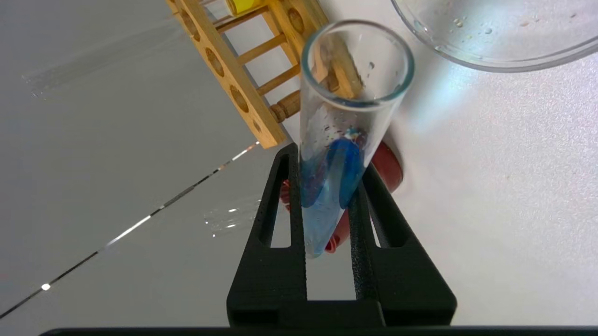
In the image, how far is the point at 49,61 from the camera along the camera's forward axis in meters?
0.348

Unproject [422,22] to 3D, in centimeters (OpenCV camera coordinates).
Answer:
(6.1, -7.0, 14.6)

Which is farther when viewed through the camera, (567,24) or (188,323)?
(188,323)

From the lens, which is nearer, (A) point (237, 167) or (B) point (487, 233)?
(B) point (487, 233)

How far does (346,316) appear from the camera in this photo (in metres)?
0.061

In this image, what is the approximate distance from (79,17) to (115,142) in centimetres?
15.3

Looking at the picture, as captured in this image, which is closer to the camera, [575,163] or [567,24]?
[567,24]

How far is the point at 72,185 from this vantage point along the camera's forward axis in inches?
14.10

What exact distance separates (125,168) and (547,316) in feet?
1.457

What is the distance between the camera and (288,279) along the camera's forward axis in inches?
2.93

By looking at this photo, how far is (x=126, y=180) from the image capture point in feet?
1.236

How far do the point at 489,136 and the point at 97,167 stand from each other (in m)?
0.405

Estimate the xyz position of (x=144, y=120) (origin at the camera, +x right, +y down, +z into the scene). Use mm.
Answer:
(-193, -58, 382)

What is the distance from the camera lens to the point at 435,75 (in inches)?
7.02

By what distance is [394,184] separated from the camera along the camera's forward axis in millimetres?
262

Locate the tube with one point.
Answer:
(348, 117)

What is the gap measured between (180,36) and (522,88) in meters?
0.386

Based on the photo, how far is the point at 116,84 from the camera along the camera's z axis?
0.371m
